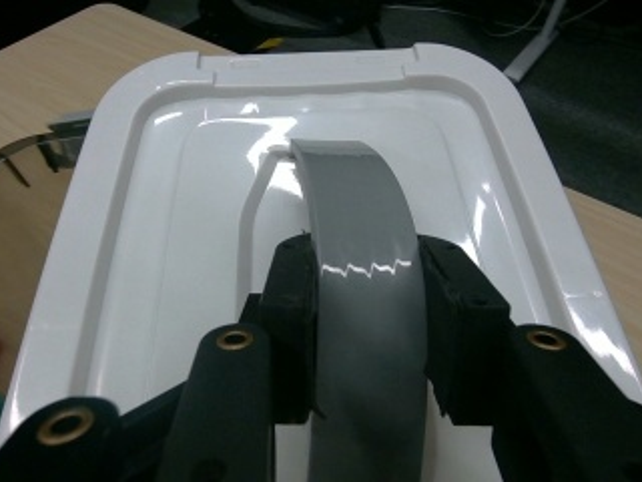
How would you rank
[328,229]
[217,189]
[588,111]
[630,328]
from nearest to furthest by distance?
[328,229], [217,189], [630,328], [588,111]

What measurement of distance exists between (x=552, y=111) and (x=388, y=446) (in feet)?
5.49

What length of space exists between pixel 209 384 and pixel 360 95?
0.22 metres

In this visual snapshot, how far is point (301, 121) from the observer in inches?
9.40

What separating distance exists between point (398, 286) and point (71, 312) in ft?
0.46

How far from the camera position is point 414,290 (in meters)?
0.09

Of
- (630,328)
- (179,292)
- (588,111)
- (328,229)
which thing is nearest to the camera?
(328,229)

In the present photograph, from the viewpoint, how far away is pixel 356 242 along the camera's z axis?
0.10 m

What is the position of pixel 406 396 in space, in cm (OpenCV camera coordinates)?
(1.7, 3.1, 8.7)

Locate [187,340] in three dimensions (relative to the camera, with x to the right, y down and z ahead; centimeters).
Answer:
(-5.4, 4.1, 17.9)

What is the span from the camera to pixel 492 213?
20.7 centimetres

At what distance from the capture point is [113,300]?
18.6cm

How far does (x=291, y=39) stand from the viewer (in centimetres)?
169.1

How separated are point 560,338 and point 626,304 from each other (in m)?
0.35

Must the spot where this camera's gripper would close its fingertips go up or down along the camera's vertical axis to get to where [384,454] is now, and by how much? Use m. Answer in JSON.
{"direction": "down", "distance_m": 0.037}

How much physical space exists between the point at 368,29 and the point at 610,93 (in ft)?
3.08

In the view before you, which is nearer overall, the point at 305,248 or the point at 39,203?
the point at 305,248

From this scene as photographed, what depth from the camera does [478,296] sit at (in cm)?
7.8

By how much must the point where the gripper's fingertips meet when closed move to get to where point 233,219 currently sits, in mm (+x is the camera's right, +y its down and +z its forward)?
(-52, -16, 96)

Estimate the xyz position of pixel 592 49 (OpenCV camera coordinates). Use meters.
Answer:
(1.091, -0.769, 1.717)

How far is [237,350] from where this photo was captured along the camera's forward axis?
0.225 ft

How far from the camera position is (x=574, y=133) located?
1416mm

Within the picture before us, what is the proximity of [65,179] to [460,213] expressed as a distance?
23.8 centimetres

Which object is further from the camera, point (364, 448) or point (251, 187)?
point (251, 187)

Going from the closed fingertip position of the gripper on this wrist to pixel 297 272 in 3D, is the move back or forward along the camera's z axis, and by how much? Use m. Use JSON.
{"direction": "back", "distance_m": 0.024}

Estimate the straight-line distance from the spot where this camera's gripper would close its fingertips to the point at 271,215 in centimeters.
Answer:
10.4

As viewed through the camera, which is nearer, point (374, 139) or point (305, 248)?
point (305, 248)
